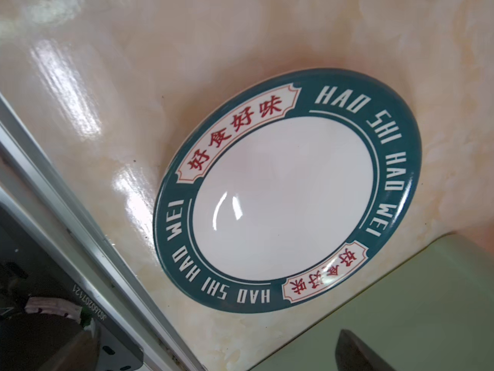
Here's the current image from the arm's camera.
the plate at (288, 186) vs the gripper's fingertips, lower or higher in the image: higher
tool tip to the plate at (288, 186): 10.6 cm
